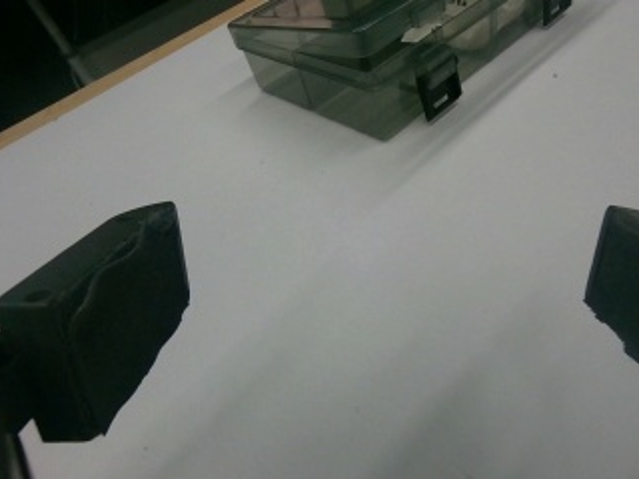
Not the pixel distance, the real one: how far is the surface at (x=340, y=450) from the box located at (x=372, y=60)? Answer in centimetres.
16.6cm
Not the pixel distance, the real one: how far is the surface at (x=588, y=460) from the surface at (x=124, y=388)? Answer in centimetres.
11.7cm
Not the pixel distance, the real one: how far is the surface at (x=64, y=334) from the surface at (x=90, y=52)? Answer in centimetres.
174.7cm
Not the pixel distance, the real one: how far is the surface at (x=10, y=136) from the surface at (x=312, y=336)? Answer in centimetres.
40.9cm
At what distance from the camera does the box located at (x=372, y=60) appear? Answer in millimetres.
202mm
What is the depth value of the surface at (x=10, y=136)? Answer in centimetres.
42.6cm
